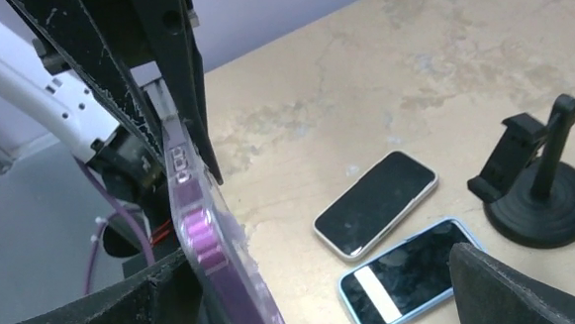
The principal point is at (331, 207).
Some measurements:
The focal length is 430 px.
[request] Tell me the coordinates of the purple phone in the camera's frame of reference, where the axes are x right, y down, z forward, in inches.
[reply] (-1.1, 0.3, 4.1)
